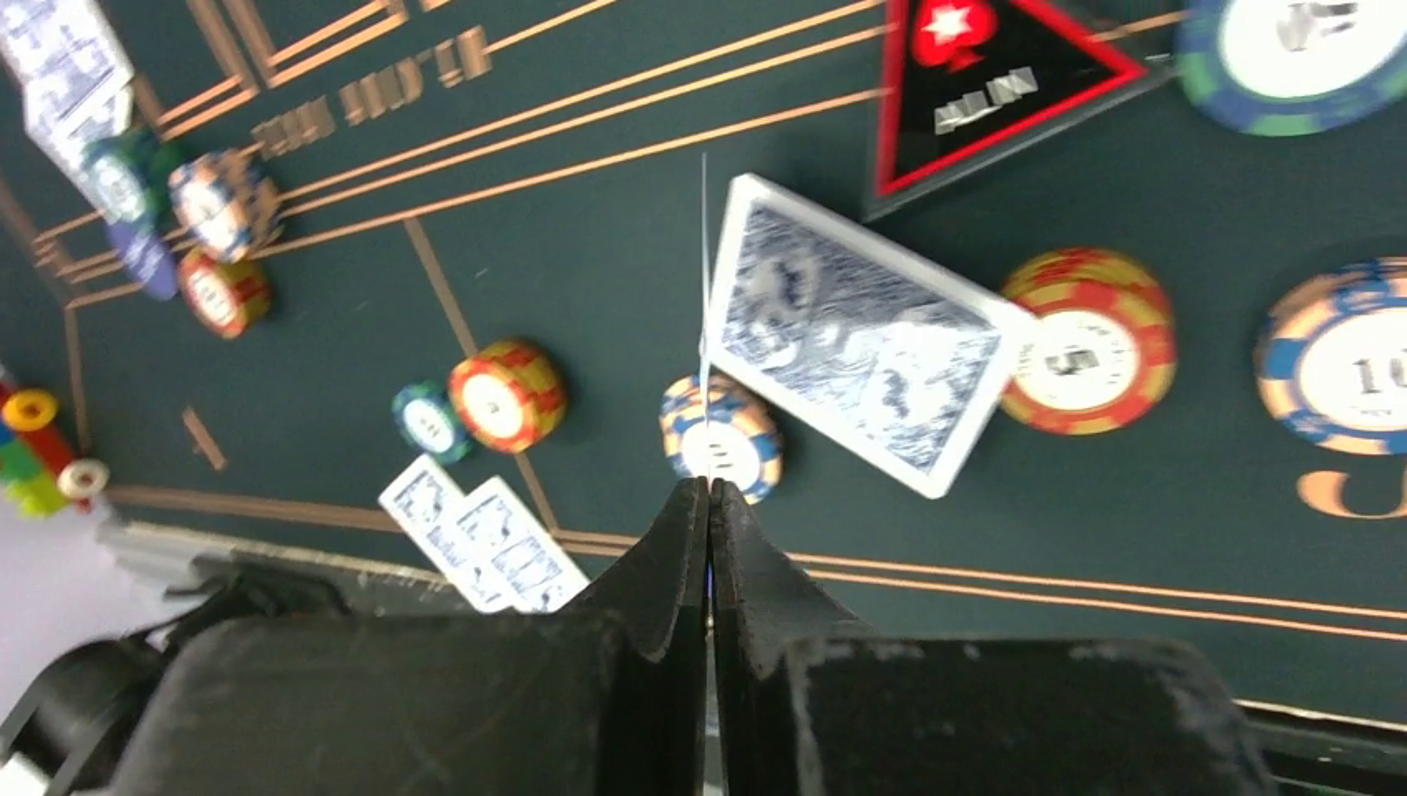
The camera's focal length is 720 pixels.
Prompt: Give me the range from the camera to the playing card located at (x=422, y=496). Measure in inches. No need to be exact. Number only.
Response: 14

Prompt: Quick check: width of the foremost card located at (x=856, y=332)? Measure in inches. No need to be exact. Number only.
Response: 3

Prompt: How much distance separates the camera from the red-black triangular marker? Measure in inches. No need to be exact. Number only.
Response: 6

